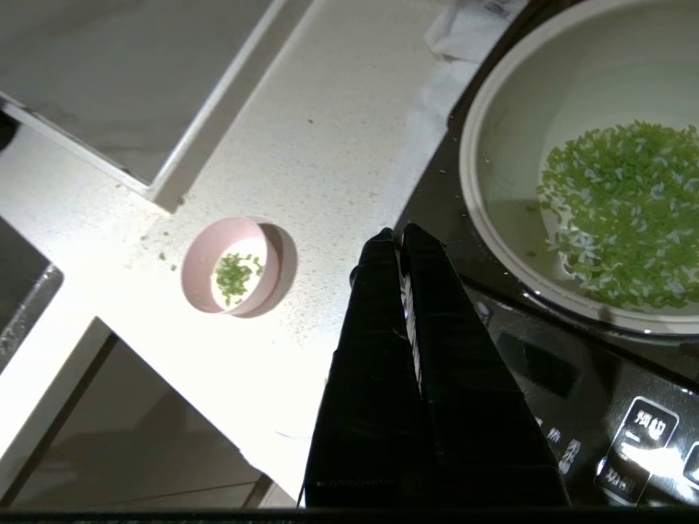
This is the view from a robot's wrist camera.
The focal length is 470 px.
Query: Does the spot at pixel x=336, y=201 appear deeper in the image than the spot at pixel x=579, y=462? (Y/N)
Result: Y
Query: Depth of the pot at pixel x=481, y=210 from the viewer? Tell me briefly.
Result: 30.0 cm, roughly.
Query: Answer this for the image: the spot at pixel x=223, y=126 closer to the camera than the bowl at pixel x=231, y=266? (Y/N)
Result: N
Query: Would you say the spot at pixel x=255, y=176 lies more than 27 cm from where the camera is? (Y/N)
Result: Y
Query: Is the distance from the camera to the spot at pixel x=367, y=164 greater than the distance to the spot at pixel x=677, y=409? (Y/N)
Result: Y
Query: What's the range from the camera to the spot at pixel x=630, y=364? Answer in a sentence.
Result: It's about 20.8 cm away.
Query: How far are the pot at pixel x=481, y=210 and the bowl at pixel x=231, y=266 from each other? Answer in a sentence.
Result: My estimate is 36.4 cm.
